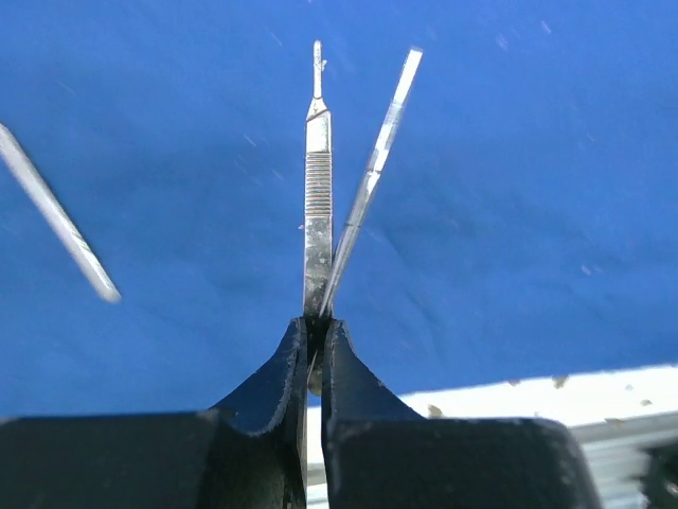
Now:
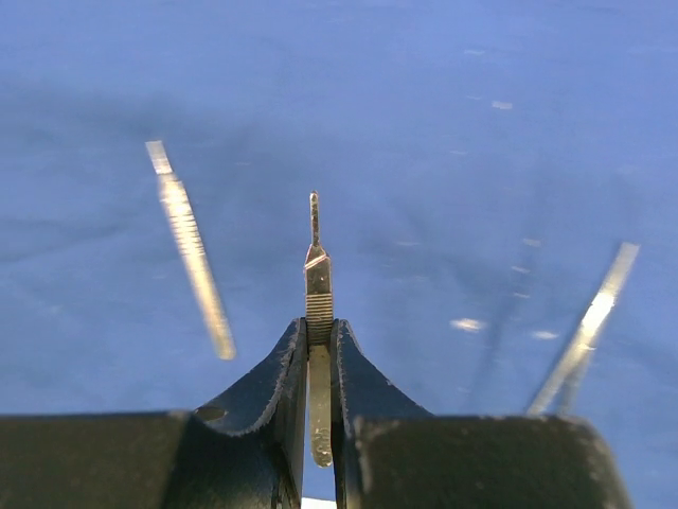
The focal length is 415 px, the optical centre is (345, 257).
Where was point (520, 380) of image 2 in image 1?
[389, 249]
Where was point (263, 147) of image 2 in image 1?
[80, 69]
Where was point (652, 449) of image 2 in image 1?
[512, 283]
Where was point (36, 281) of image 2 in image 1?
out of view
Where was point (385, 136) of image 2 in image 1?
[200, 36]
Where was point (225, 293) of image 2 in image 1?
[85, 231]
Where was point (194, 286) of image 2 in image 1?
[51, 233]
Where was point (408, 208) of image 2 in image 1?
[242, 105]
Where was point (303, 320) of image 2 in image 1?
on the gripper
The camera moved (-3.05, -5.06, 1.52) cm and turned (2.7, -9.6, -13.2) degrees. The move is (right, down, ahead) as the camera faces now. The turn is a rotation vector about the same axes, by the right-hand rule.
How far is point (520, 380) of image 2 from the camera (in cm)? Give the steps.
Same point in image 1: (389, 249)
Lens distortion: small
Corrected for the turn = (389, 249) rotated by (-2.7, 9.6, 13.2) degrees = (459, 287)
Disparity in y = 287 - 380 = -93 px
Pixels from centre = 287 - 257 = 30 px
Depth = (focal length × move down - pixels from centre × move ahead) / disparity = (415 × (-5.06) - 30 × 1.52) / (-93) = (-2099.9 - 45.6) / (-93) = -2145.5 / (-93) = 23.1 cm
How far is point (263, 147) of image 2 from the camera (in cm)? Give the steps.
Same point in image 1: (80, 69)
Lens distortion: small
Corrected for the turn = (80, 69) rotated by (-2.7, 9.6, 13.2) degrees = (214, 63)
Disparity in y = 63 - 147 = -84 px
Pixels from centre = 63 - 257 = -194 px
Depth = (focal length × move down - pixels from centre × move ahead) / disparity = (415 × (-5.06) - (-194) × 1.52) / (-84) = (-2099.9 - (-294.88)) / (-84) = -1805.02 / (-84) = 21.5 cm
